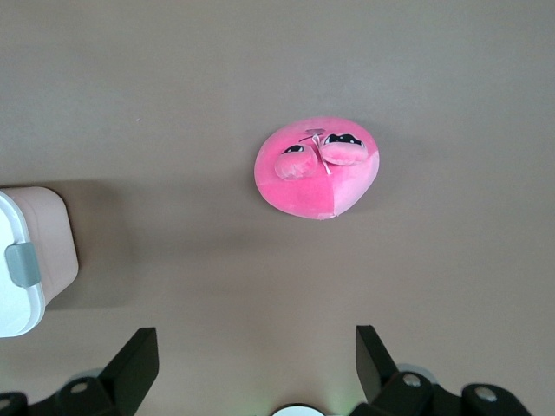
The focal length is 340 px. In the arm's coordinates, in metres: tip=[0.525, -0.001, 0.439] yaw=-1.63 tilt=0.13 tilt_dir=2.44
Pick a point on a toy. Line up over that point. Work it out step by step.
Toy: at (316, 169)
Spot straight below the gripper: (286, 201)
Gap right in the image ≈ 0.040 m
Gap up in the image ≈ 0.050 m
Image right, in the arm's axes = (cos(yaw), sin(yaw)) = (cos(-1.63), sin(-1.63)) = (-0.059, -0.998)
Image up, in the arm's axes = (-sin(yaw), cos(yaw)) = (0.998, -0.059)
Move = gap right · image right + gap up · image up = 0.040 · (-0.059, -0.998) + 0.050 · (0.998, -0.059) = (0.048, -0.043) m
Goal = tip + move = (0.525, -0.001) + (0.048, -0.043) = (0.573, -0.044) m
Length of the move = √(0.048² + (-0.043)²) = 0.064 m
Already lined up (within 0.02 m)? 0.064 ≥ 0.02, so no
